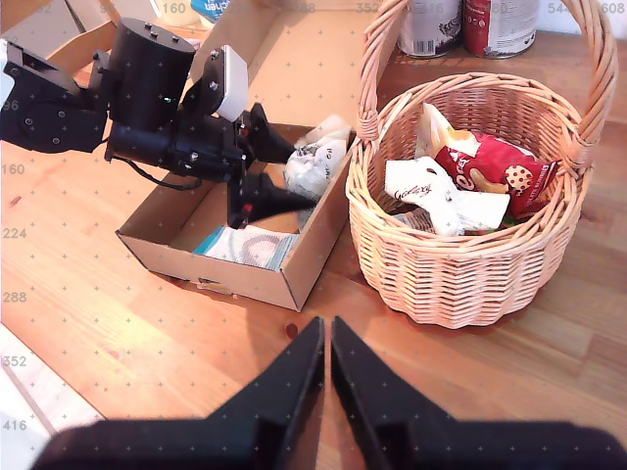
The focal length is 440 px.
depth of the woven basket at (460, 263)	30.6 centimetres.
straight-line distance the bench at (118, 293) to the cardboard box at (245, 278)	17.3 centimetres.
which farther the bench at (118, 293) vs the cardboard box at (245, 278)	The bench.
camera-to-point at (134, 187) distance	60.4 centimetres.
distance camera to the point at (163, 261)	45.6 centimetres.
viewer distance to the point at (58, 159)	69.1 centimetres.
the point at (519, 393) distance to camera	34.0 centimetres.
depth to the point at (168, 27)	89.4 centimetres.
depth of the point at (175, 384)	40.1 centimetres.
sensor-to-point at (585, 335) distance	35.8 centimetres.
